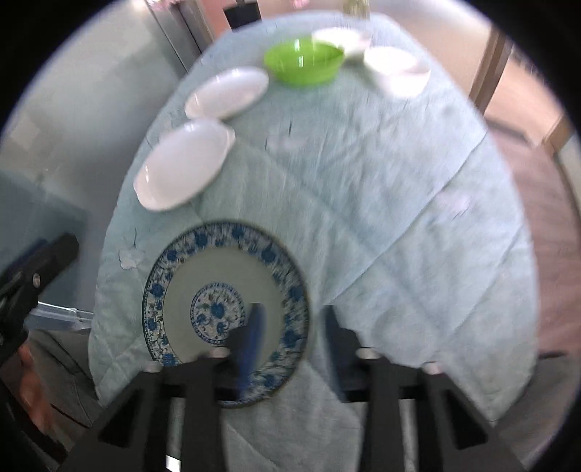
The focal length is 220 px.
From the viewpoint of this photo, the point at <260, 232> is 21.8 cm away.
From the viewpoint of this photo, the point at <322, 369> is 17.8 cm away.
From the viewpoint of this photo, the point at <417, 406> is 6.1 cm away.
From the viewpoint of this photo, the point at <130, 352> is 20.7 cm away.
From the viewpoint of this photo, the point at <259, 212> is 23.3 cm away.
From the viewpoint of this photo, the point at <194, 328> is 20.6 cm away.
